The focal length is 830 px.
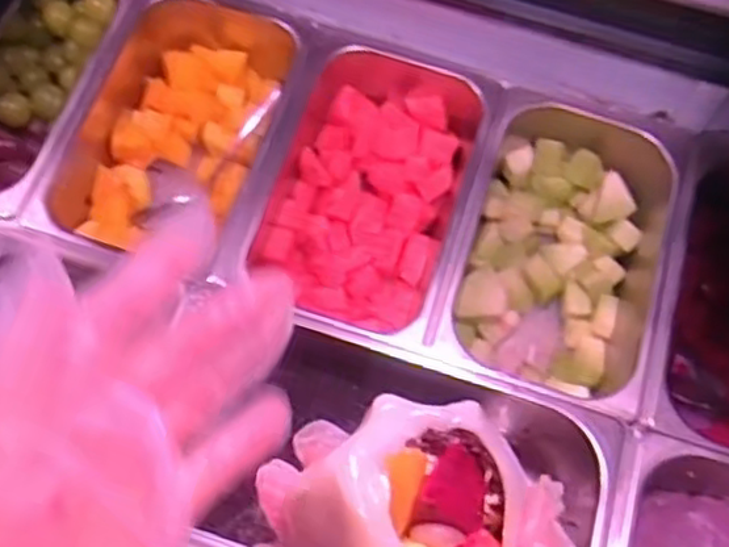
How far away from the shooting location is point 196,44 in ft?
2.519

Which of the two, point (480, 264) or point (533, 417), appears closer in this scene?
point (533, 417)

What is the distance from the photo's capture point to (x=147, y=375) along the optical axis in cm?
30.5

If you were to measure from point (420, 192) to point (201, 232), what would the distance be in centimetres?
41.5

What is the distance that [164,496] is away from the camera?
296 mm

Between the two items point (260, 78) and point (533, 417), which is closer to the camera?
point (533, 417)

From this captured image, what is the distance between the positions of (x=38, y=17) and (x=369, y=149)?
0.323 meters

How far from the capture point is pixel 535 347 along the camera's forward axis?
70.2cm

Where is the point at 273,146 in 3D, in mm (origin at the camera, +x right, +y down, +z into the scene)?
(-73, -102, 664)

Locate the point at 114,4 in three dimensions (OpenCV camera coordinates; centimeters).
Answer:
(-22.3, -24.0, 73.4)

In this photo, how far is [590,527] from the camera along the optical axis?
562 mm

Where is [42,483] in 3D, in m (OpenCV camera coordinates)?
(-0.096, 0.063, 0.246)

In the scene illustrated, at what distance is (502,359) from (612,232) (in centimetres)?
14.7

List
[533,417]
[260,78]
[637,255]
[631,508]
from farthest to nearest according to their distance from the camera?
[260,78]
[637,255]
[533,417]
[631,508]

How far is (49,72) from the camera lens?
779 mm

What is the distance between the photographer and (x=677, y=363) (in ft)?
2.280

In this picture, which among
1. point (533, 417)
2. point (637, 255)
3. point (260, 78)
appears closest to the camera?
point (533, 417)

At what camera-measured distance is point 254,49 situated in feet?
2.504

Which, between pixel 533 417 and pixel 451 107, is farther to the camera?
pixel 451 107

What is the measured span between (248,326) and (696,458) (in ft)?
1.255

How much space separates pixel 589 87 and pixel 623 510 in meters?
0.361

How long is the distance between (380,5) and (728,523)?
1.721 feet

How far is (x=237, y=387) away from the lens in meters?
0.335
